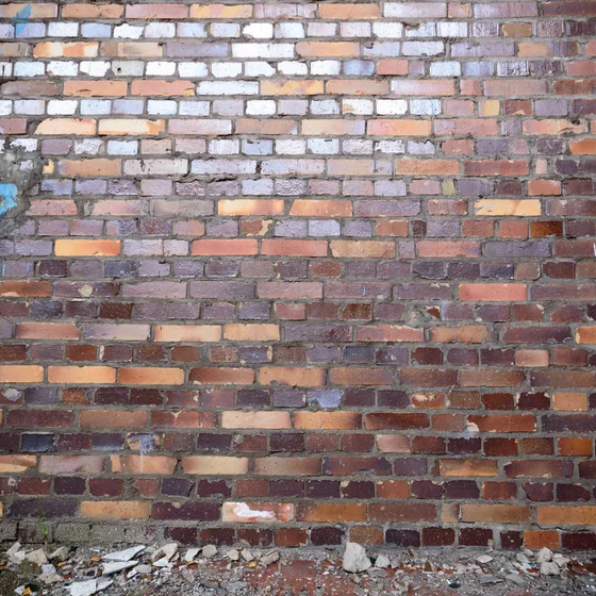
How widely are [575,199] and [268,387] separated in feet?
4.67

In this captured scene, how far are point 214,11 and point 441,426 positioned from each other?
1.90m

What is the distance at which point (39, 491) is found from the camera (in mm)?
1924

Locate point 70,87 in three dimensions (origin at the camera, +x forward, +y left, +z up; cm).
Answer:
(202, 93, 86)

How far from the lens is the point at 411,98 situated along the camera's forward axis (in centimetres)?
198

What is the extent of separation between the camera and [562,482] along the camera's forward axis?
188cm

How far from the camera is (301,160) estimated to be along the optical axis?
198 centimetres

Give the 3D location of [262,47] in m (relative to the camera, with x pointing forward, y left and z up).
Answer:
(2.01, 0.15, 1.02)

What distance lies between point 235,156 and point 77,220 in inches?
27.1

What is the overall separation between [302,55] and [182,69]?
19.4 inches

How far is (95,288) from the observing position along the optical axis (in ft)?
6.48

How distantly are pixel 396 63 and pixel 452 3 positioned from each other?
34 cm

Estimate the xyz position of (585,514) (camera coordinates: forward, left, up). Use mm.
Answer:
(1873, -1089, -818)

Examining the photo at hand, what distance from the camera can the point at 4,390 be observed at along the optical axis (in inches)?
77.0

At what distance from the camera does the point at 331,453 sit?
1904mm

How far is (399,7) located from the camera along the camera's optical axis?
2003 millimetres

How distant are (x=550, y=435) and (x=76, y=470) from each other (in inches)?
71.9

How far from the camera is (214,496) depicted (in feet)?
6.24
